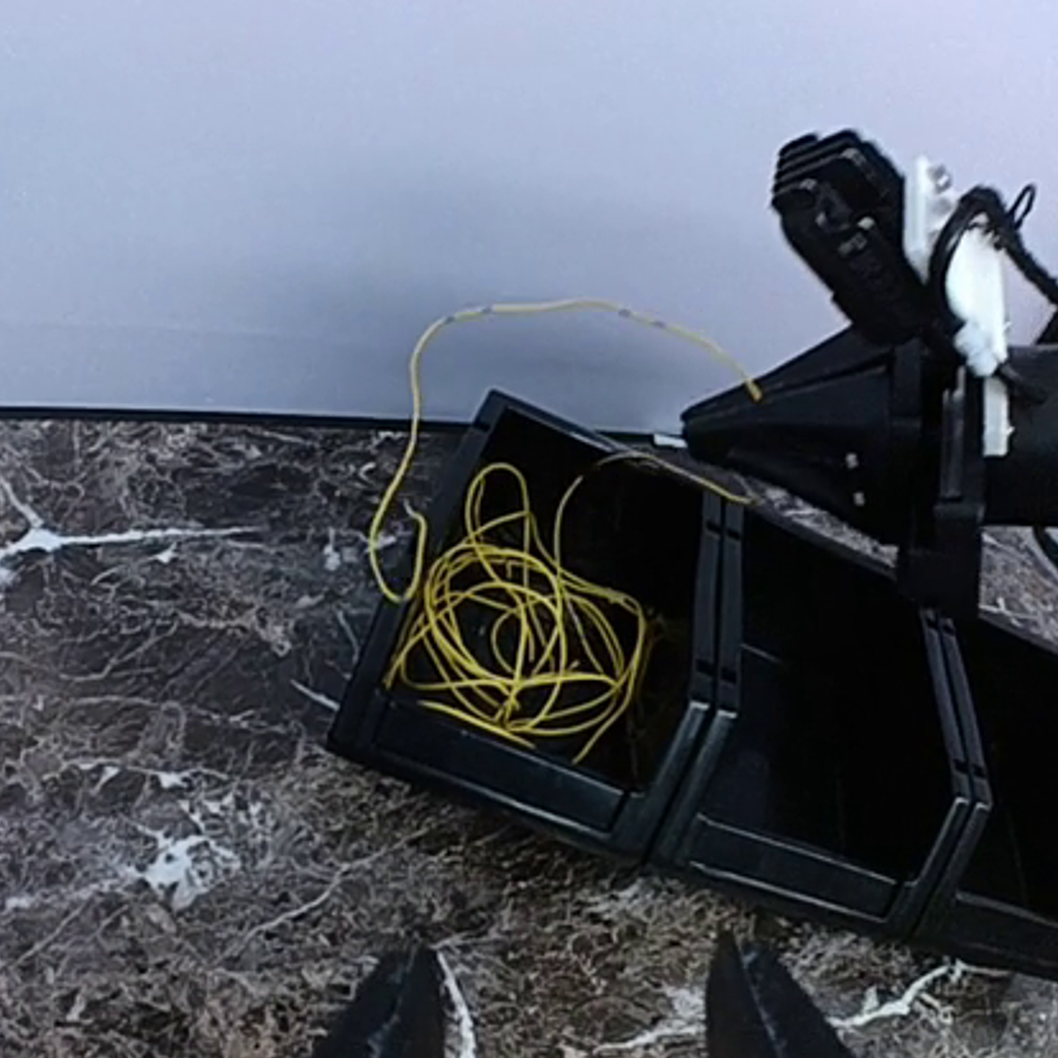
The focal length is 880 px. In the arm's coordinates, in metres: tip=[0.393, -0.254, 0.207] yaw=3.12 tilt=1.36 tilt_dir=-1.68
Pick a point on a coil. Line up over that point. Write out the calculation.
Coil: pixel (514, 632)
Going straight down, the gripper lands: below the image
Gap right in the image ≈ 0.043 m
Gap up in the image ≈ 0.243 m
Image right, in the arm's axes = (cos(yaw), sin(yaw)) = (cos(3.12), sin(3.12)) = (-1.000, 0.022)
Image up, in the arm's axes = (-sin(yaw), cos(yaw)) = (-0.022, -1.000)
Move = gap right × image right + gap up × image up = 0.043 × (-1.000, 0.022) + 0.243 × (-0.022, -1.000) = (-0.048, -0.242) m
New position = tip + move = (0.393, -0.254) + (-0.048, -0.242) = (0.345, -0.496) m
Distance to move = √((-0.048)² + (-0.242)²) = 0.247 m
Already lined up (within 0.02 m)? 0.247 ≥ 0.02, so no
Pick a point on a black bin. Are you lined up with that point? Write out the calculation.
Black bin: pixel (527, 785)
Going straight down, the gripper lands: below the image
Gap right in the image ≈ 0.043 m
Gap up in the image ≈ 0.141 m
Image right, in the arm's axes = (cos(yaw), sin(yaw)) = (cos(3.12), sin(3.12)) = (-1.000, 0.022)
Image up, in the arm's axes = (-sin(yaw), cos(yaw)) = (-0.022, -1.000)
Move = gap right × image right + gap up × image up = 0.043 × (-1.000, 0.022) + 0.141 × (-0.022, -1.000) = (-0.046, -0.140) m
New position = tip + move = (0.393, -0.254) + (-0.046, -0.140) = (0.347, -0.394) m
Distance to move = √((-0.046)² + (-0.140)²) = 0.147 m
Lined up (within 0.02 m)? 0.147 ≥ 0.02, so no
